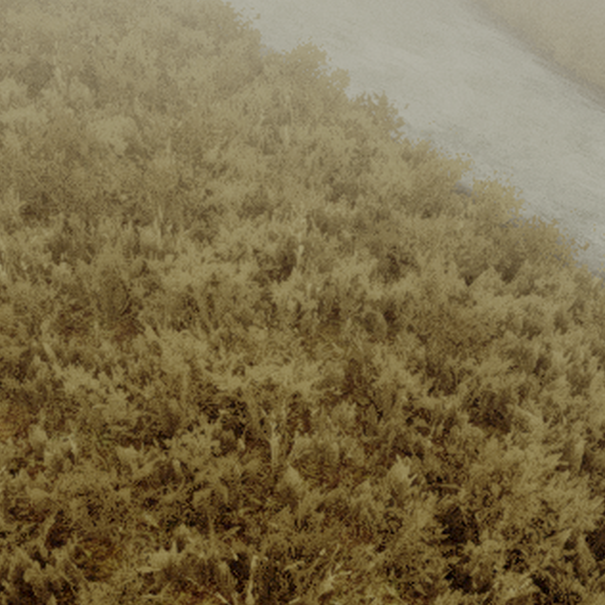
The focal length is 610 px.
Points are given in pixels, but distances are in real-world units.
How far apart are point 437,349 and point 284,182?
260 cm

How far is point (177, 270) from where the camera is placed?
4.50 metres

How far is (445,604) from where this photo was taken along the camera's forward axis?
3.07m

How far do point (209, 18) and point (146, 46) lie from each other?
1472 mm

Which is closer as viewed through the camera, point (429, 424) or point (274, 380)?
point (274, 380)

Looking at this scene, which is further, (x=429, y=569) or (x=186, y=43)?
(x=186, y=43)

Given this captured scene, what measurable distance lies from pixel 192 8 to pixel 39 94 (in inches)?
143

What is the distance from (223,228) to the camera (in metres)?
5.17

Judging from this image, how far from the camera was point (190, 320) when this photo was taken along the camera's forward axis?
15.3 ft

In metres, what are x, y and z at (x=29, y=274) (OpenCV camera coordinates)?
(-1.93, -0.15, 4.87)

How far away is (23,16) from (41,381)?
528cm

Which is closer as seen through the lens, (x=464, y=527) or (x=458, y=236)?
(x=464, y=527)

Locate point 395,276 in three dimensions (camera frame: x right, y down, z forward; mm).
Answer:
(948, -225, 6108)

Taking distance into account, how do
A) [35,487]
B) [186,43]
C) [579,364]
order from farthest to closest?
[186,43] → [579,364] → [35,487]

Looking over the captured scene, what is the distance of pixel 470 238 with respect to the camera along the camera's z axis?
5843 millimetres

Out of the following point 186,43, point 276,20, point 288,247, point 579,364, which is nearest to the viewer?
point 579,364

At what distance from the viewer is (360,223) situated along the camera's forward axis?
21.7 ft

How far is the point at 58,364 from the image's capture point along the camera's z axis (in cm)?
402

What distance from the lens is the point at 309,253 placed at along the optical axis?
5774 mm

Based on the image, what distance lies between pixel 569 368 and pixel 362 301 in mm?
1885

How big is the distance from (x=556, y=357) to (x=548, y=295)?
2.47ft

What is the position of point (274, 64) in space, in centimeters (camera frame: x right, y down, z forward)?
(-29, -323, 934)

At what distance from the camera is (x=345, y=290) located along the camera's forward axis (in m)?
5.26
